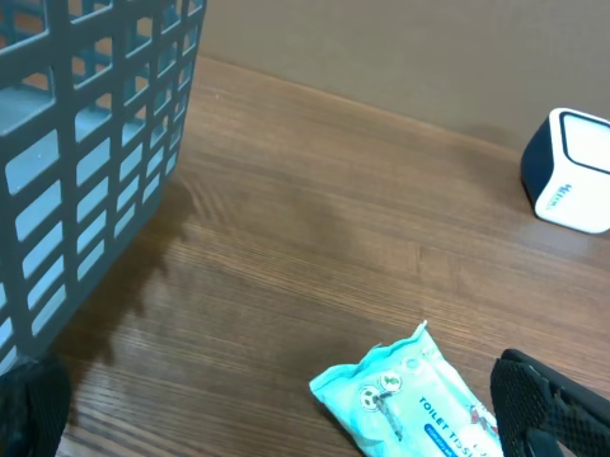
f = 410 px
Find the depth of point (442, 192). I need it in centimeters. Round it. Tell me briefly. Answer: In this image, the depth of point (442, 192) is roughly 46 cm.
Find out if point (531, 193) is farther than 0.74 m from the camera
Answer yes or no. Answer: no
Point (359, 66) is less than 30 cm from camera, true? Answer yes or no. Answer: no
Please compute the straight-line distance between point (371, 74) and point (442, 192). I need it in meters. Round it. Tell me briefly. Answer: Measured in 3D, the distance from point (371, 74) to point (442, 192) is 0.21 m.
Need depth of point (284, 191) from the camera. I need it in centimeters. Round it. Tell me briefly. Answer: The z-distance from the camera to point (284, 191) is 39 cm.
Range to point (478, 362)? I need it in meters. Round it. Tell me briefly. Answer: Point (478, 362) appears at a camera distance of 0.30 m.
